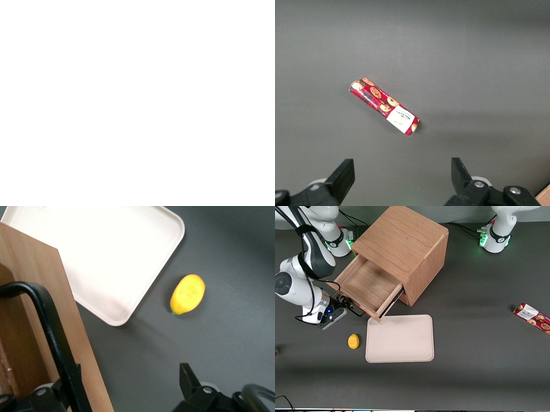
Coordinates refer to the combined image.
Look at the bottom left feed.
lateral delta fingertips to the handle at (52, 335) Left by 1.8 inches.
